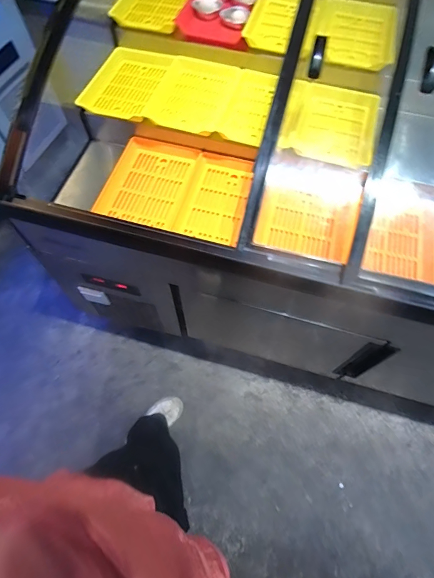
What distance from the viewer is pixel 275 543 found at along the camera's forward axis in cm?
105.4

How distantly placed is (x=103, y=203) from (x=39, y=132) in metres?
0.78

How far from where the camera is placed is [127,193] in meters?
0.95

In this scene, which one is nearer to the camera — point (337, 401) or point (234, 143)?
point (234, 143)

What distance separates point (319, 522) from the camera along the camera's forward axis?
1079 mm

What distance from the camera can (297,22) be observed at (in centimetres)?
76.8

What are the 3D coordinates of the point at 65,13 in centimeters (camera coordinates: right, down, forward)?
(-34.5, -62.7, 79.3)

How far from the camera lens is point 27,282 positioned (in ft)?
4.74

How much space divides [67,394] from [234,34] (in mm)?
1271

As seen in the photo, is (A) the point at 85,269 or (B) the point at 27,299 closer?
(A) the point at 85,269

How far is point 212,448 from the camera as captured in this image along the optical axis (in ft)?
3.87

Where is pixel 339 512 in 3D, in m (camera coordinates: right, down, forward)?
(0.385, 0.702, 1.093)

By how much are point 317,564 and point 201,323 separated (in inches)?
31.75

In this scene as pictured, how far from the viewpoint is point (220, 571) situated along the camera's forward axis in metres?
0.32

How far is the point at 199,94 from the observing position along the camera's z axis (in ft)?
3.22

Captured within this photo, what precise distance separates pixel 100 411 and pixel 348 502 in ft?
2.86

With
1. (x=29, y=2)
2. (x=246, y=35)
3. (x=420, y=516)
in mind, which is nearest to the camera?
(x=246, y=35)

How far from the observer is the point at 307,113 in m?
0.93

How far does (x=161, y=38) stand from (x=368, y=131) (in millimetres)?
622

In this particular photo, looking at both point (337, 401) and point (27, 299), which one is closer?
point (337, 401)

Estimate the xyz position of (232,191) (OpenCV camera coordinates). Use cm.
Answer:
(4.3, -26.4, 94.7)

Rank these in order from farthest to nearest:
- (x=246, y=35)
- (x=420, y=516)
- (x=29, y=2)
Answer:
(x=29, y=2), (x=420, y=516), (x=246, y=35)

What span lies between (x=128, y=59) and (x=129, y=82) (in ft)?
0.23
